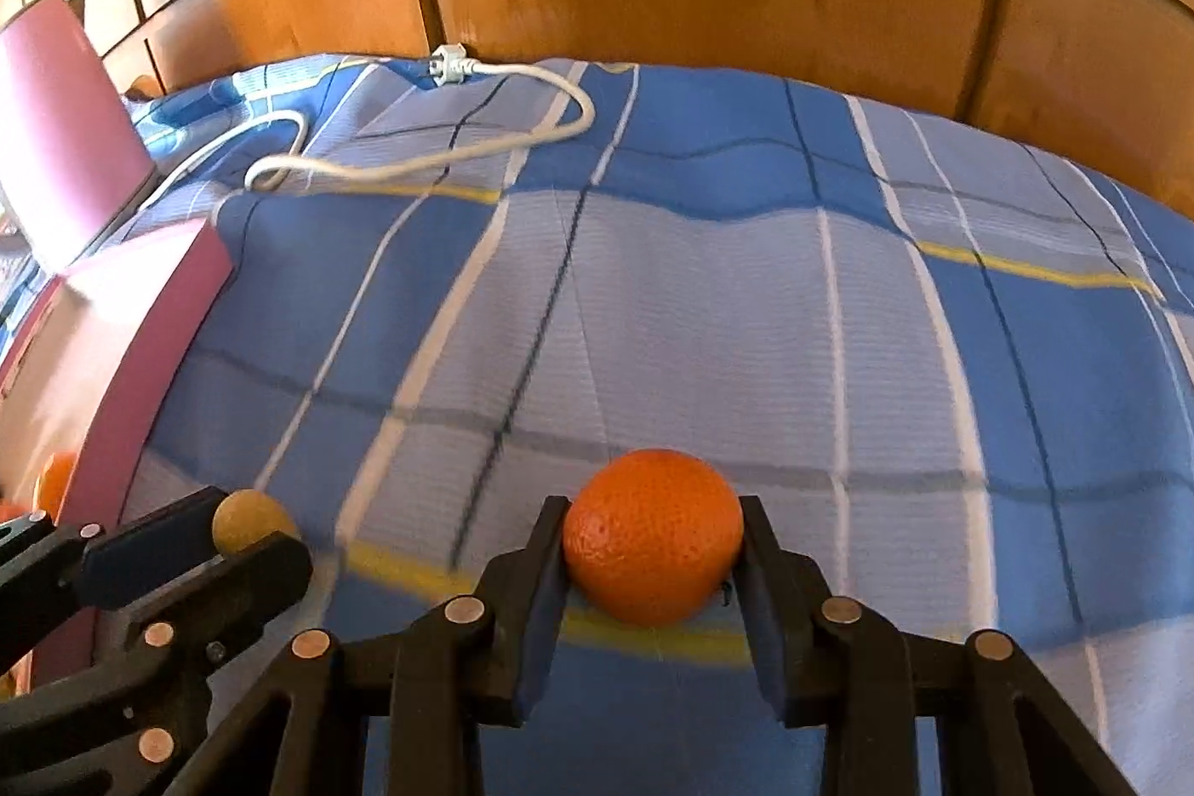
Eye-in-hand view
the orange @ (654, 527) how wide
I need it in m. Approximately 0.033 meters.
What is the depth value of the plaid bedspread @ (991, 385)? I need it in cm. 14.9 centimeters from the camera.
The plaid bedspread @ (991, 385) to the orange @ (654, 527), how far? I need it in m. It comes to 0.129 meters.
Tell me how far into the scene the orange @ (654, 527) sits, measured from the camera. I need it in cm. It's 9.3 centimeters away.
